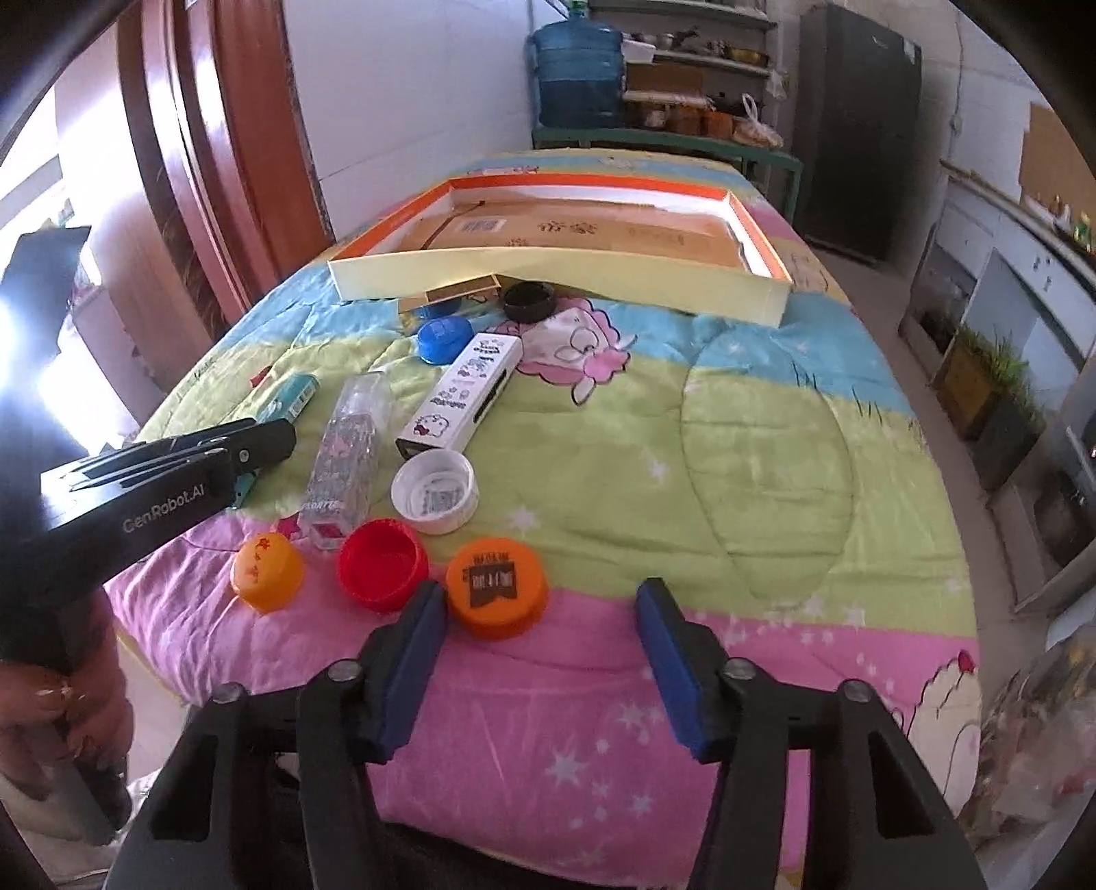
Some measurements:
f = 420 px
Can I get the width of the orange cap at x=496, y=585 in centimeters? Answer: ~2.9 cm
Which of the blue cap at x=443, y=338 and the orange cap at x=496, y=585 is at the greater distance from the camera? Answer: The blue cap
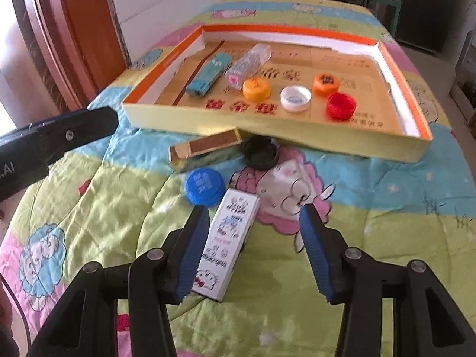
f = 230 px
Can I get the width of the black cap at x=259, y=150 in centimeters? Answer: ~2.9 cm
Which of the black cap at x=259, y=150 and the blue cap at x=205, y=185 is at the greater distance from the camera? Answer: The black cap
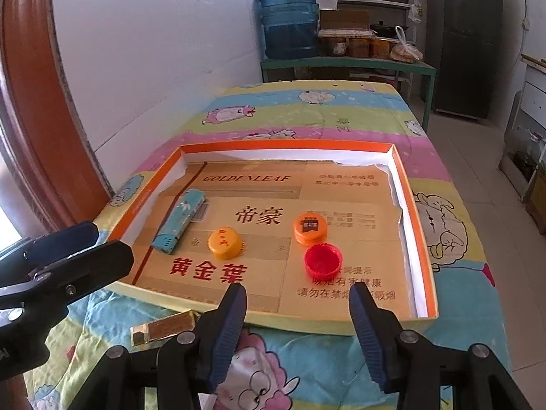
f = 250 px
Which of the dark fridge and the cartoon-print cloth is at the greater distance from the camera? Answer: The dark fridge
